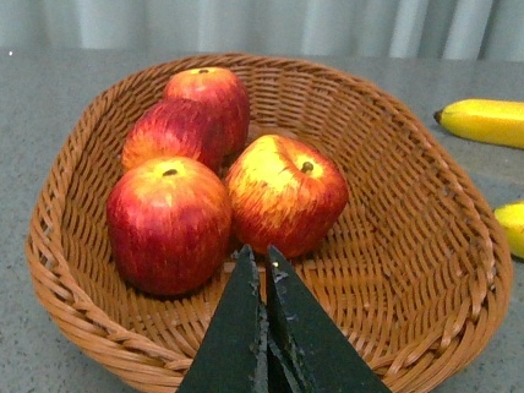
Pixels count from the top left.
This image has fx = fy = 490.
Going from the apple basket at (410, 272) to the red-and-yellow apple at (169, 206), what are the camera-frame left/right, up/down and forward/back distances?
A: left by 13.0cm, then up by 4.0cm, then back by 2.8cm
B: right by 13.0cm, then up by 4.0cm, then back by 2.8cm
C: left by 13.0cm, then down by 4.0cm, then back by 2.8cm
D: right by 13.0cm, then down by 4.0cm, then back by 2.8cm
A
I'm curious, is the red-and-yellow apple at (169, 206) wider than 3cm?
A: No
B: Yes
B
